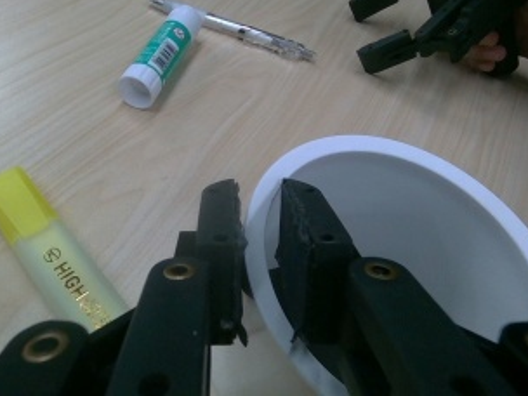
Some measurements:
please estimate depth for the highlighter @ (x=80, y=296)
approx. 6.3 inches
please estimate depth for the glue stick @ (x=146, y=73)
approx. 9.2 inches
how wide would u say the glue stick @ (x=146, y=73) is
approx. 0.9 inches
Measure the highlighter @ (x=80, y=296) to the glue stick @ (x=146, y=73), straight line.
approx. 5.5 inches
